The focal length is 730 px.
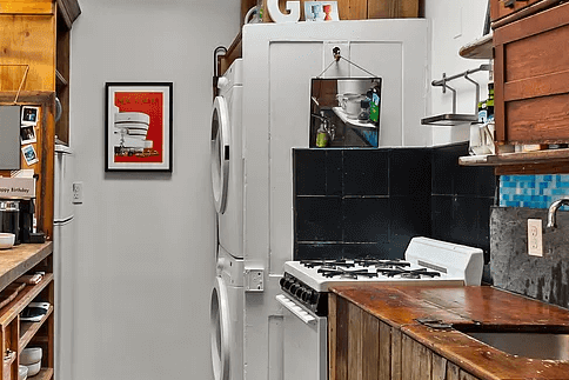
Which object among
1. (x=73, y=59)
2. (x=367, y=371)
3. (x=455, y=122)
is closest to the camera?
(x=367, y=371)

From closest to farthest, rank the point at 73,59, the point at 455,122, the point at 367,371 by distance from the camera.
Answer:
the point at 367,371, the point at 455,122, the point at 73,59

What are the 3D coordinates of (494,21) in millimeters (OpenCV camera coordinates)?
(587, -488, 2272)

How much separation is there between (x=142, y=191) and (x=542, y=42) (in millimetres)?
2510

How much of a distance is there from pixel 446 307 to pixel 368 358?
27cm

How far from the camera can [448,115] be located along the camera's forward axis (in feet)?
9.16

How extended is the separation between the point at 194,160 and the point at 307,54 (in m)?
1.13

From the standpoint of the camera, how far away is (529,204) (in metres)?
2.59

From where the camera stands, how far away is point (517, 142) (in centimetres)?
214

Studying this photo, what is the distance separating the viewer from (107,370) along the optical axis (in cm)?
402

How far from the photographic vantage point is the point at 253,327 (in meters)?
3.27

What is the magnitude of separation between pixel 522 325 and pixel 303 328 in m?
0.97

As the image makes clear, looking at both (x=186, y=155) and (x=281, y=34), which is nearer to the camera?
(x=281, y=34)

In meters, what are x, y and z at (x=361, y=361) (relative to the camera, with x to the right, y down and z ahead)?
(0.22, 0.53, 2.35)

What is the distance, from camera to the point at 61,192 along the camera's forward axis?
3.45 m

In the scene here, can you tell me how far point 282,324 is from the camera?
3270mm

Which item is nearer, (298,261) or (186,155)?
(298,261)

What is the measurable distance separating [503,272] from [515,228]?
0.17 metres

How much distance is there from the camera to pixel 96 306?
157 inches

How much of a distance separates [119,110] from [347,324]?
6.81ft

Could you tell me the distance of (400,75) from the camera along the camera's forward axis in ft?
10.9

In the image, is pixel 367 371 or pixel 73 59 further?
pixel 73 59

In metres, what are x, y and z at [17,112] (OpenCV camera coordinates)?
(-1.28, -0.37, 3.31)
